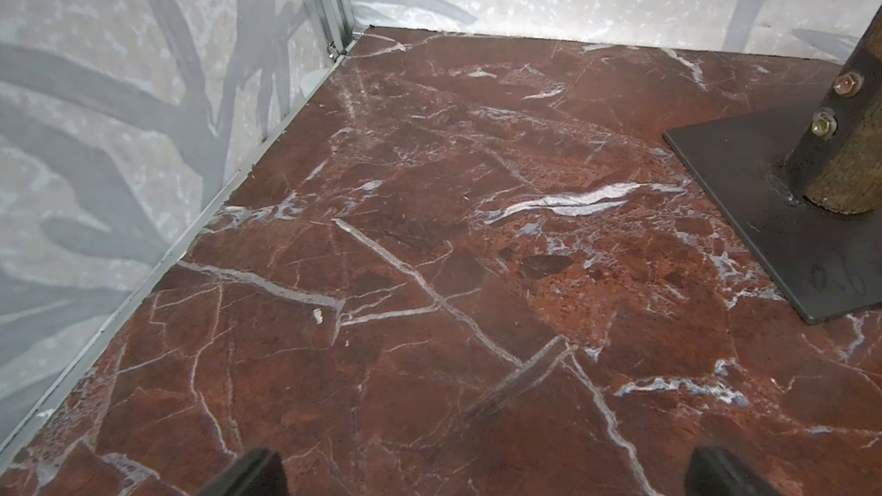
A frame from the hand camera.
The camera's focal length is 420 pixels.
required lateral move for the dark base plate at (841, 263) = right
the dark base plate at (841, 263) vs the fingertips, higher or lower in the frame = higher
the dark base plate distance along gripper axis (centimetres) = 12
